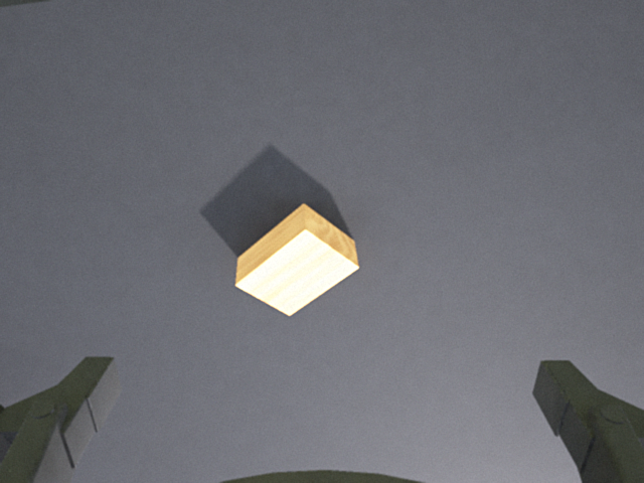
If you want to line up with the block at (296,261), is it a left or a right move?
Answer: left
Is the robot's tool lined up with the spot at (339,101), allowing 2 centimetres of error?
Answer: No
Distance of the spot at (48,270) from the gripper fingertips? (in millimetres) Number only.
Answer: 129
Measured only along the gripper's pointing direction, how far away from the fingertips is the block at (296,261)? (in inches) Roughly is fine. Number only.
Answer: 2
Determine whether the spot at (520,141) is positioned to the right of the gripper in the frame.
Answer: Yes
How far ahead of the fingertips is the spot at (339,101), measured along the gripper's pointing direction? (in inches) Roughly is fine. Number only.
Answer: 2
